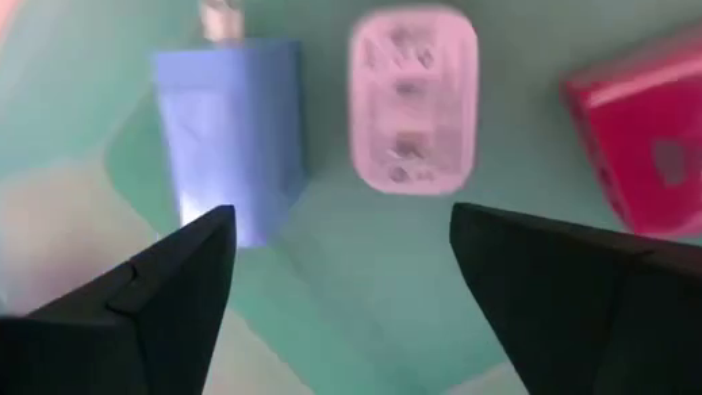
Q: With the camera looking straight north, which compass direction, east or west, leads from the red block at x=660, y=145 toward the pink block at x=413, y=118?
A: west
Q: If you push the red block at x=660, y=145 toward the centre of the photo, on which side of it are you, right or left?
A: right
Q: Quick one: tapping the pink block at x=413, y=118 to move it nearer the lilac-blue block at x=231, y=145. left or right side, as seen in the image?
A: right
